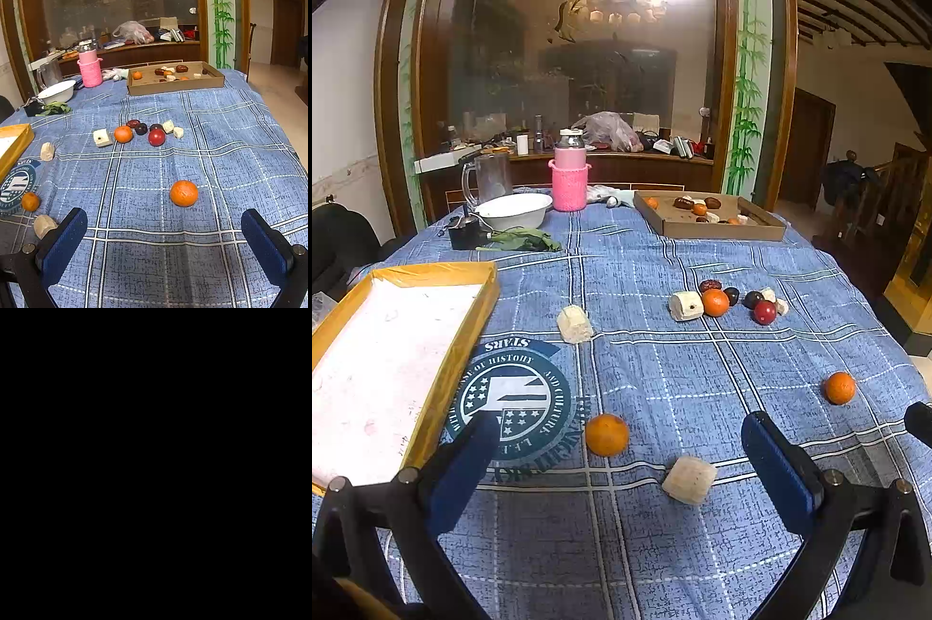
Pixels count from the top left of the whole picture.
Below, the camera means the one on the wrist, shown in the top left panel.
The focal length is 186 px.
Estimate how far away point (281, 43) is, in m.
3.010
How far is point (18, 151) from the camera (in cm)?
34.0
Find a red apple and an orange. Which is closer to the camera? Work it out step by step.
Red apple: pixel (157, 137), depth ~ 32.3 cm
Orange: pixel (184, 193), depth ~ 22.3 cm
Depths: 22.3 < 32.3
Closer: orange
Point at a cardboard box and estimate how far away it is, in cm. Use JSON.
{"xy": [176, 83], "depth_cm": 50.7}
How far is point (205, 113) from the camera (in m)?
0.415
